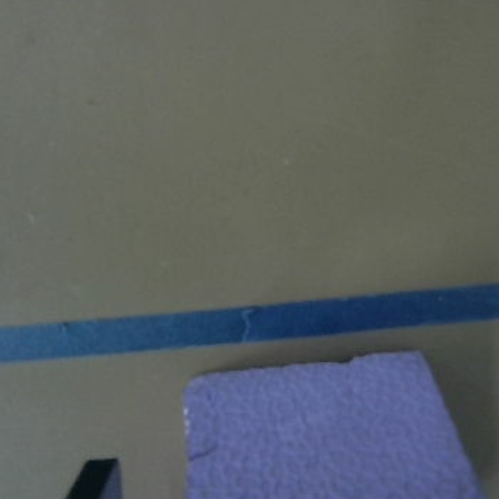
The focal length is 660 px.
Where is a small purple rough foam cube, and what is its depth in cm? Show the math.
Location: (330, 468)
Edges: (188, 463), (469, 463)
Size in the image = 469 - 188 = 281 px
True size ≈ 5.7 cm
Depth = focal length * true size / size in the image = 660 * 5.7 / 281 = 13.4 cm
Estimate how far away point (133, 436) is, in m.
0.17
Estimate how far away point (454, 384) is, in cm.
17.3
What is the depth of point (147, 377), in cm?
16.7
